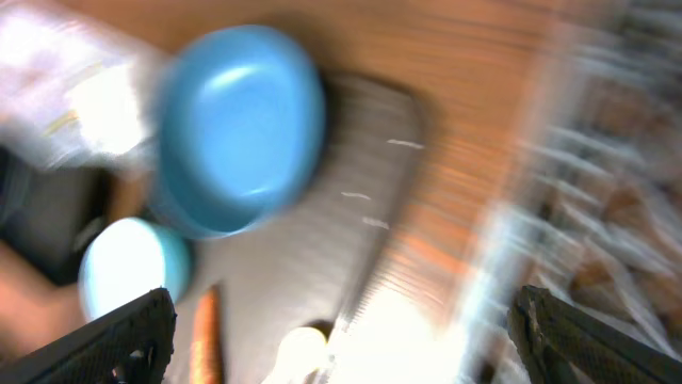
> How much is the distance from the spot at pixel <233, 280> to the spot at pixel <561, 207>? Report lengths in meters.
Approximately 0.312 m.
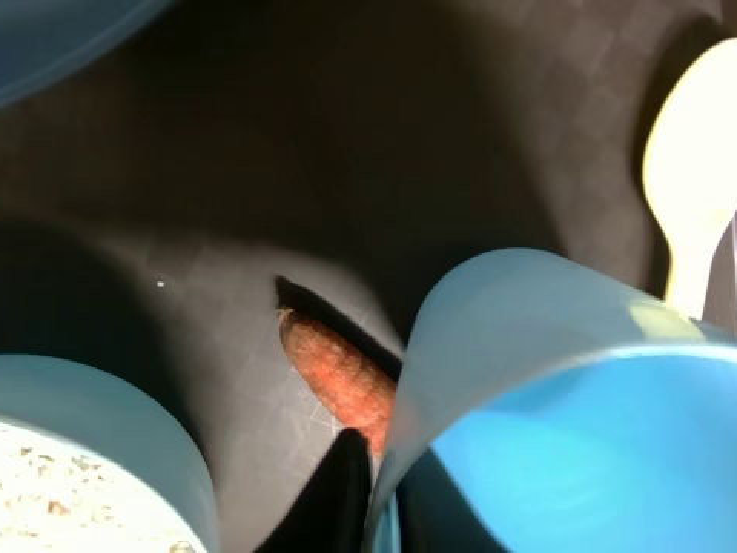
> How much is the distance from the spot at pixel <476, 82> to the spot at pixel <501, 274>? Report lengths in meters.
Approximately 0.051 m.
